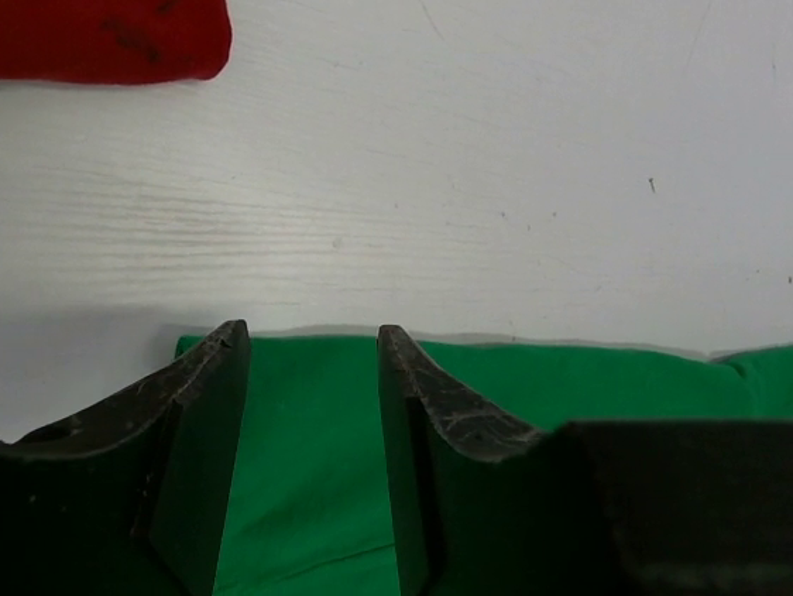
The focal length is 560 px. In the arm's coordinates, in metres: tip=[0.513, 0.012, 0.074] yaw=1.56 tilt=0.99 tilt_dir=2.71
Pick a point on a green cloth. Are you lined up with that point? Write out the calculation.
Green cloth: at (308, 523)
Where the gripper would land if lowered straight down: (234, 319)
Offset right in the image ≈ 0.028 m
Offset up in the image ≈ -0.079 m
Image right, in the arm's axes = (cos(yaw), sin(yaw)) = (cos(1.56), sin(1.56)) = (0.011, 1.000)
Image up, in the arm's axes = (-sin(yaw), cos(yaw)) = (-1.000, 0.011)
Move = offset right * image right + offset up * image up = 0.028 * (0.011, 1.000) + (-0.079) * (-1.000, 0.011) = (0.079, 0.027) m
Target = tip + move = (0.513, 0.012) + (0.079, 0.027) = (0.592, 0.039) m
Length of the move = sqrt(0.079^2 + 0.027^2) = 0.083 m
Lined up (within 0.02 m)? 0.083 >= 0.02, so no
